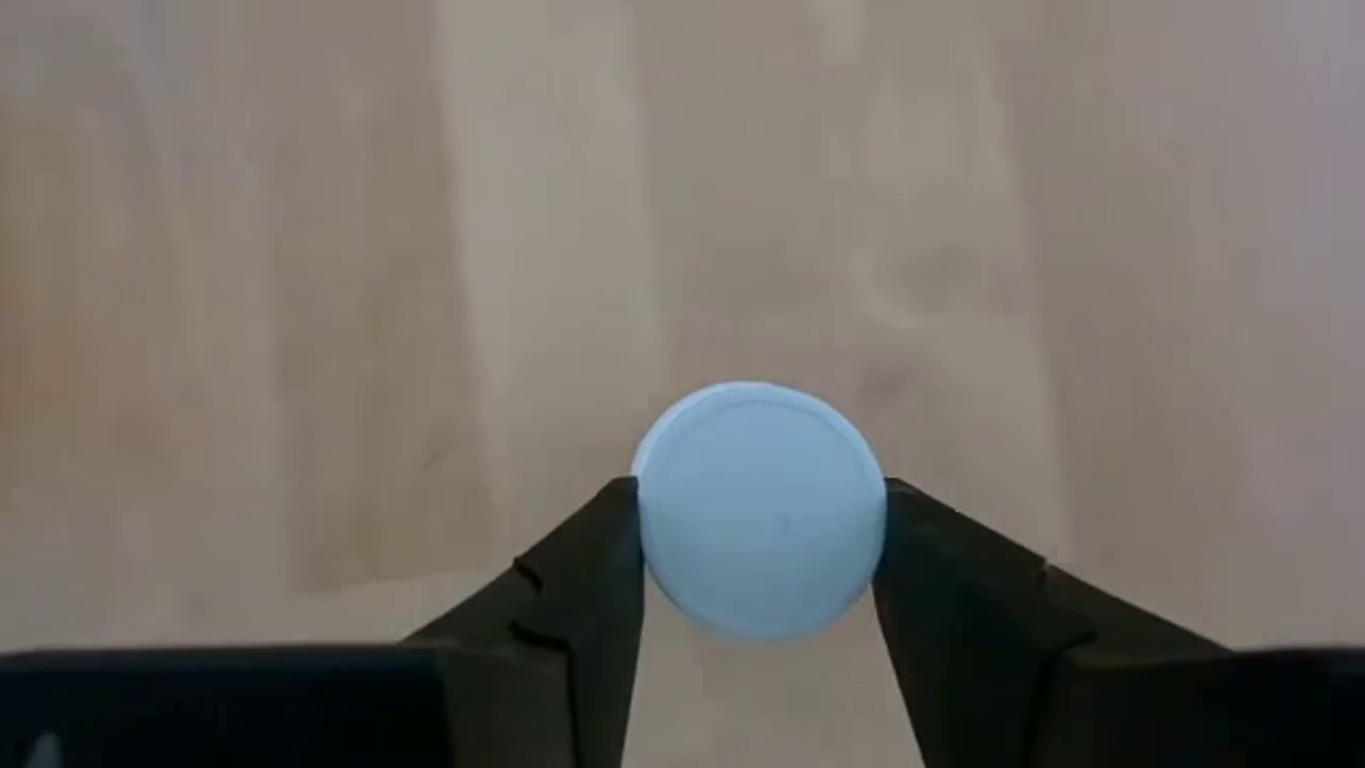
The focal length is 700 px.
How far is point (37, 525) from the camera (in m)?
0.162
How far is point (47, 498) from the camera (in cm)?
16.3
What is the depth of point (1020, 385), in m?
0.173
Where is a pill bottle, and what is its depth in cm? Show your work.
Location: (762, 508)
Edge pixels: (759, 382), (759, 638)
Size in pixels = 638 - 382 = 256 px
Real size ≈ 3.7 cm
Distance = focal length × real size / size in pixels = 700 × 3.7 / 256 = 10.1 cm
